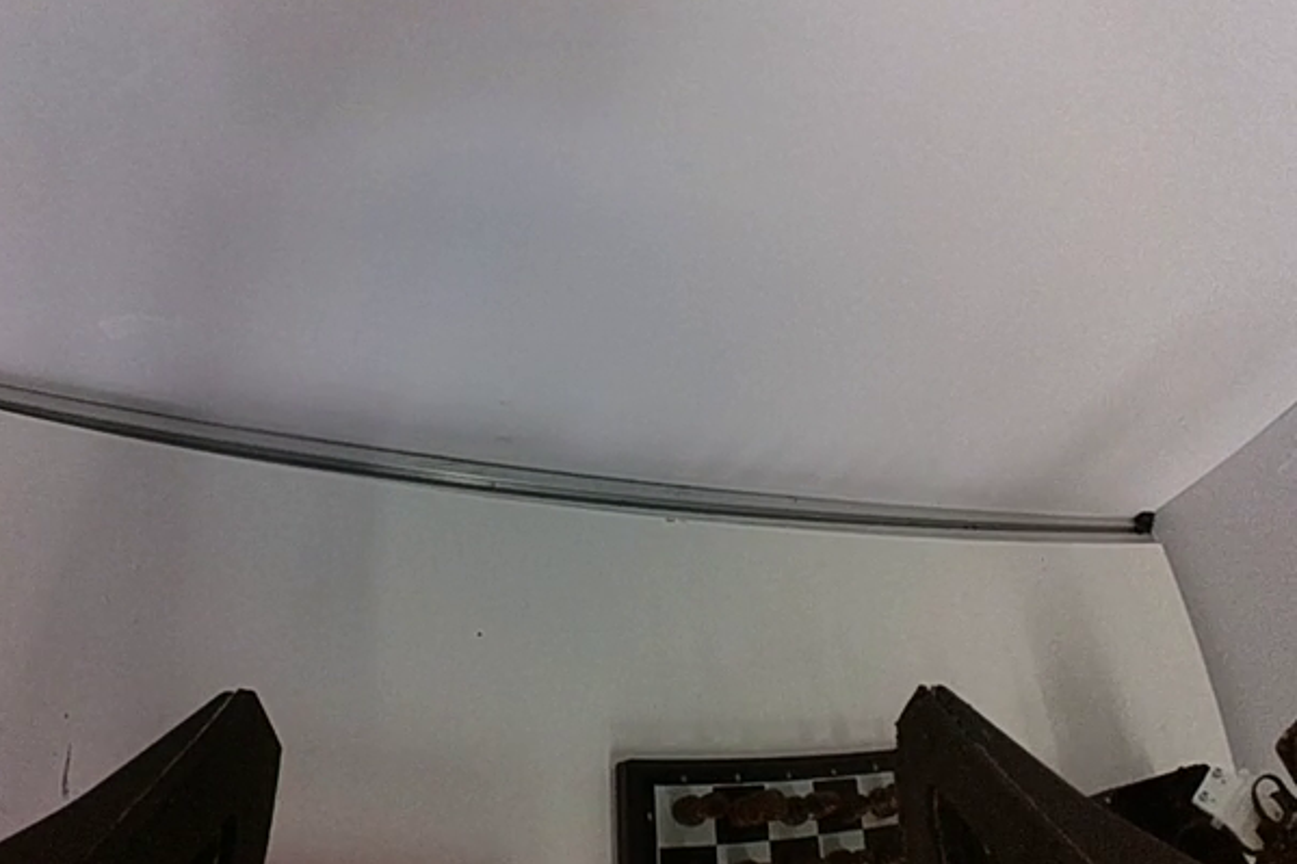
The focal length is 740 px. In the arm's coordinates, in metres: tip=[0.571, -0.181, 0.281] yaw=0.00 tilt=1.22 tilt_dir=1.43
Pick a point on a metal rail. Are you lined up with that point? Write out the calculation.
Metal rail: pixel (87, 412)
Spot straight below the gripper: (367, 855)
Offset right in the image ≈ -0.206 m
Offset up in the image ≈ 0.204 m
Image right, in the arm's axes = (cos(yaw), sin(yaw)) = (cos(0.00), sin(0.00)) = (1.000, 0.000)
Image up, in the arm's axes = (-sin(yaw), cos(yaw)) = (0.000, 1.000)
Move = offset right × image right + offset up × image up = -0.206 × (1.000, 0.000) + 0.204 × (0.000, 1.000) = (-0.206, 0.204) m
New position = tip + move = (0.571, -0.181) + (-0.206, 0.204) = (0.365, 0.023) m
Distance to move = √((-0.206)² + 0.204²) = 0.290 m
Lined up (within 0.02 m)? 0.290 ≥ 0.02, so no
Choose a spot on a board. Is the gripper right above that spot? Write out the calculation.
Board: pixel (654, 845)
Spot straight below the gripper: (367, 855)
Offset right in the image ≈ 0.134 m
Offset up in the image ≈ 0.015 m
Image right, in the arm's axes = (cos(yaw), sin(yaw)) = (cos(0.00), sin(0.00)) = (1.000, 0.000)
Image up, in the arm's axes = (-sin(yaw), cos(yaw)) = (0.000, 1.000)
Move = offset right × image right + offset up × image up = 0.134 × (1.000, 0.000) + 0.015 × (0.000, 1.000) = (0.134, 0.015) m
New position = tip + move = (0.571, -0.181) + (0.134, 0.015) = (0.705, -0.166) m
Distance to move = √(0.134² + 0.015²) = 0.135 m
Lined up (within 0.02 m)? 0.135 ≥ 0.02, so no
